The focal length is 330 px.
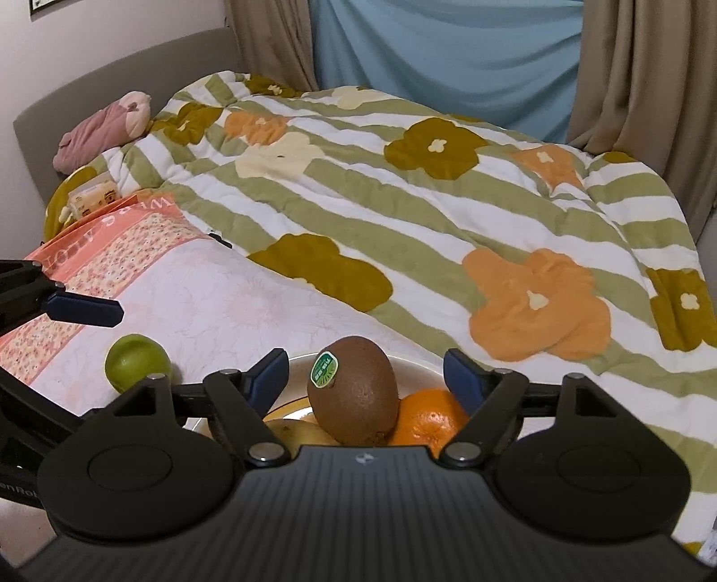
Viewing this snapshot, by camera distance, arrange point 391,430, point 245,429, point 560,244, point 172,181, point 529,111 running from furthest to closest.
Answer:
point 529,111 > point 172,181 > point 560,244 > point 391,430 > point 245,429

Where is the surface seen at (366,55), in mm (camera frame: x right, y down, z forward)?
(14, -974, 1234)

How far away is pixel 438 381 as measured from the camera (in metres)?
0.188

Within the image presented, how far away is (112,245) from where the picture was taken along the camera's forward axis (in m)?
0.346

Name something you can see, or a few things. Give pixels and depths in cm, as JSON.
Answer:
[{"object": "orange", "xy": [430, 418], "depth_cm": 15.1}, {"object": "green-striped quilt", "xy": [448, 215], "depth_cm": 64.1}, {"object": "pink soft toy", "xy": [103, 129], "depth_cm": 77.0}, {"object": "brown kiwi", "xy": [353, 391], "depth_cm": 15.0}]

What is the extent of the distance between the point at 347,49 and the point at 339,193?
3.294 ft

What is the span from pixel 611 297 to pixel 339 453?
583 millimetres

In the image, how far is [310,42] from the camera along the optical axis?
121.3 cm

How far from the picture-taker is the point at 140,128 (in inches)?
33.39

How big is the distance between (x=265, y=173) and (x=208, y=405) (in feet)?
2.611

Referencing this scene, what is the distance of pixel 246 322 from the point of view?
26.1 cm

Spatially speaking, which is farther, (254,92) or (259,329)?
(254,92)

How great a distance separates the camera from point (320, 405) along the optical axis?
154mm

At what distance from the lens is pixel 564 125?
39.74 inches

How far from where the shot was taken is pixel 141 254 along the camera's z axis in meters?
0.329

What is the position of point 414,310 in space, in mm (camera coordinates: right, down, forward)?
(76, 49, 487)

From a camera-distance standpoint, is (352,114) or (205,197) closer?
(205,197)

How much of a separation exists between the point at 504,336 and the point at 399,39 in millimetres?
1258
